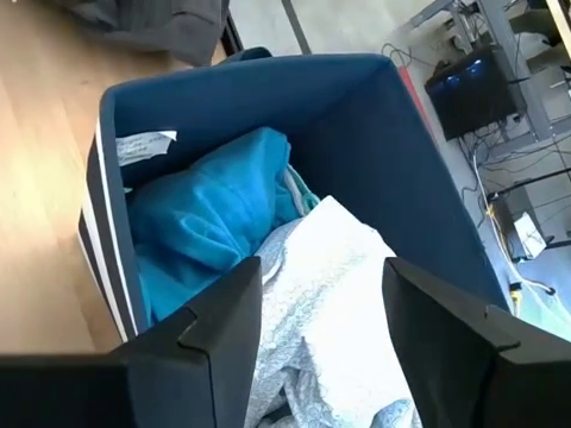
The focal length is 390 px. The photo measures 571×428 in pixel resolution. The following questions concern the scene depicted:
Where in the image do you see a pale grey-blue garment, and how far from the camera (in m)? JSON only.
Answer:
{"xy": [322, 291], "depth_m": 0.232}

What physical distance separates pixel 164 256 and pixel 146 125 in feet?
0.302

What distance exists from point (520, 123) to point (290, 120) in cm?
305.1

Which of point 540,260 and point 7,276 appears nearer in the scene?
point 7,276

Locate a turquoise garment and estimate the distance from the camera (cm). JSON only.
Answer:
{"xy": [205, 214], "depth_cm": 26.9}

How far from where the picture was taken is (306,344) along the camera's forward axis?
0.680 feet

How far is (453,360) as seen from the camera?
70 millimetres

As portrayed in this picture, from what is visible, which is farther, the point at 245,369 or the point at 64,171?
the point at 64,171

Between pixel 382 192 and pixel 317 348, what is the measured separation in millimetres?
241

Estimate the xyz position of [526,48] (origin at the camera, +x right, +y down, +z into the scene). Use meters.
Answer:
(1.641, -1.131, 2.585)

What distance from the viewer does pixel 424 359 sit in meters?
0.081

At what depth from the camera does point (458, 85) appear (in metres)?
2.579

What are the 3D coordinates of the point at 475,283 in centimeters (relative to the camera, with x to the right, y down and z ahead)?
(19.5, 7.1, 39.1)

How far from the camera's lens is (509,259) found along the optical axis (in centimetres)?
282.1

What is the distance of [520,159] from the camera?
10.684ft

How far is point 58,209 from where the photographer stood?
0.391 meters

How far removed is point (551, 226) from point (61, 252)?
373.8cm

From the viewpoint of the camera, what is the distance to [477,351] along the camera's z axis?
0.063 m

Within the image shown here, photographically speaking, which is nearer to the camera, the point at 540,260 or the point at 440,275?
the point at 440,275
